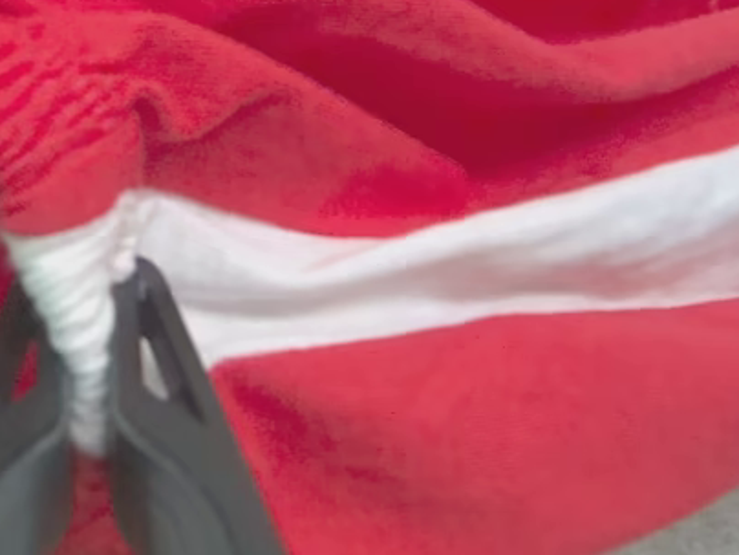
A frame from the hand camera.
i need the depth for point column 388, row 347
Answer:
13.3 cm.
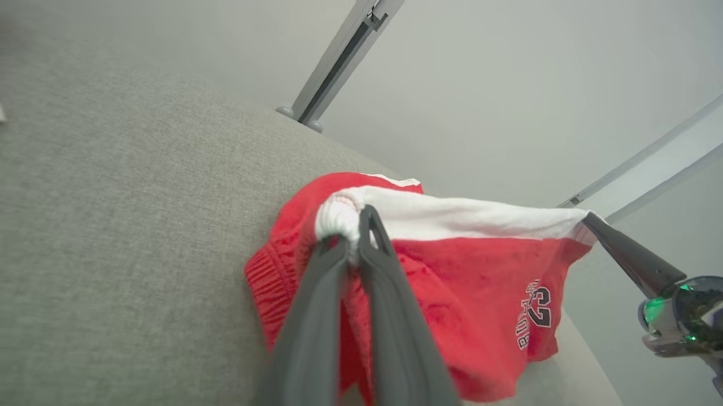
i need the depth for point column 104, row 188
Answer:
13.3 cm.
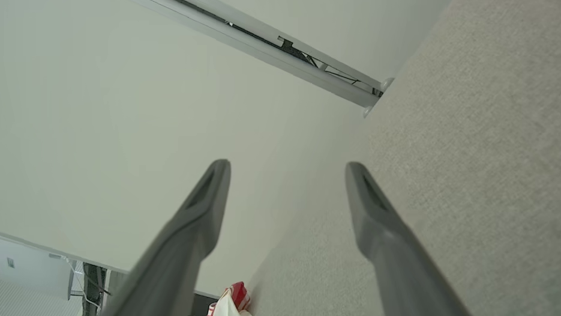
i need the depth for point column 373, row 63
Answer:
64.1 cm.
